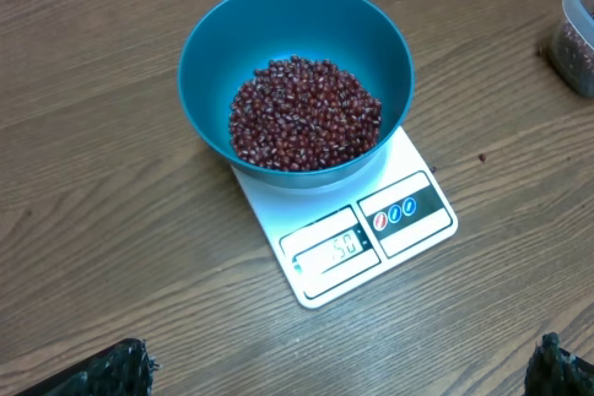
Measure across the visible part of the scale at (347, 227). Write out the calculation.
True size ≈ 15.1 cm
Edges: (269, 242), (424, 164)
Size in the image = √((424 - 269)² + (242 - 164)²) = 174 px
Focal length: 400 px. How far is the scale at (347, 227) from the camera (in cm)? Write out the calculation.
Distance = focal length × true size / size in the image = 400 × 15.1 / 174 = 34.7 cm
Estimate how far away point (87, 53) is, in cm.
40.1
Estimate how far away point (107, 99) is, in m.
0.384
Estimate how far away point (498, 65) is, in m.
0.425
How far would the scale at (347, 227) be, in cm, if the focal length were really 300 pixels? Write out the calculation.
Distance = focal length × true size / size in the image = 300 × 15.1 / 174 = 26.0 cm
